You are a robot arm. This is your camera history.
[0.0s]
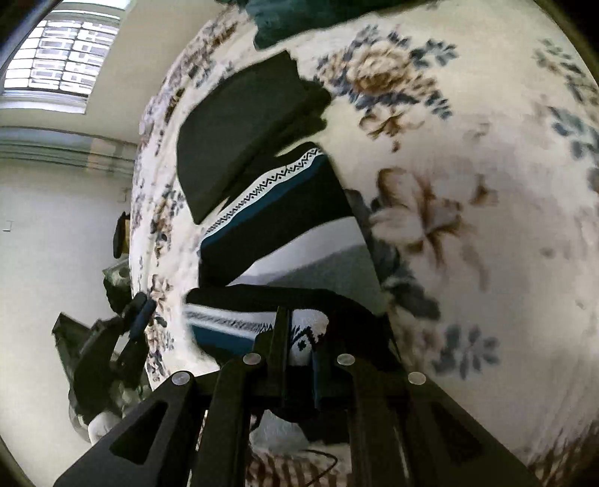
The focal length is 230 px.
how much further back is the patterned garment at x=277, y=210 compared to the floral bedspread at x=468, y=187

Depth difference is 111 mm.

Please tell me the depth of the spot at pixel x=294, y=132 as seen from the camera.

About 307 mm.

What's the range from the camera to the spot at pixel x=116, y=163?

The spot at pixel x=116, y=163 sits about 1369 mm away.

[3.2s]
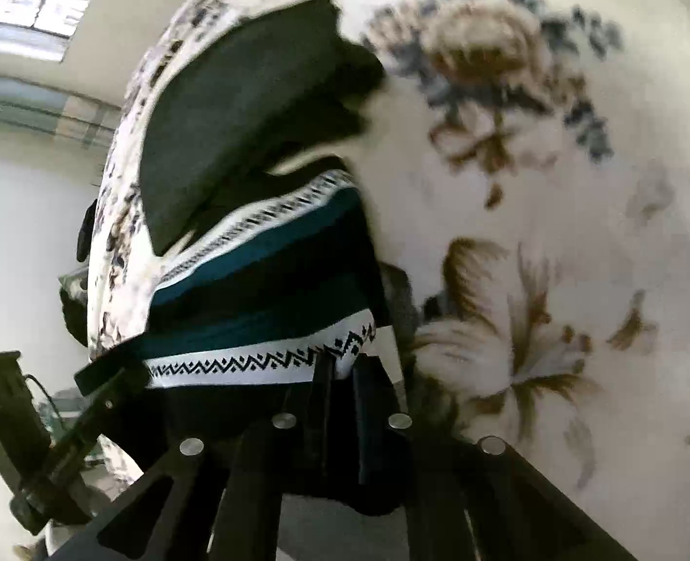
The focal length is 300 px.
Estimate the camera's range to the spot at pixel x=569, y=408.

124 mm from the camera.

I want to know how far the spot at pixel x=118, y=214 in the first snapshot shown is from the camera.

1522 mm from the camera.

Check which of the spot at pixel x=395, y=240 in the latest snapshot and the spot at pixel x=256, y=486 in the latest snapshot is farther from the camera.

The spot at pixel x=395, y=240 in the latest snapshot, I'd say.

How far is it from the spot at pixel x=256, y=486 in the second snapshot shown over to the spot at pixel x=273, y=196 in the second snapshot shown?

Approximately 205 mm.

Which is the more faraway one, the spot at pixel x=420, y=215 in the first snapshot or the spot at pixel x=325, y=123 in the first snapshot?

The farther one is the spot at pixel x=325, y=123 in the first snapshot.

